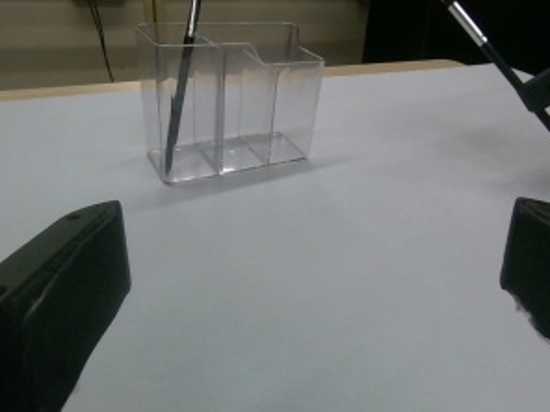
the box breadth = 130 mm
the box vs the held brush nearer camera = the box
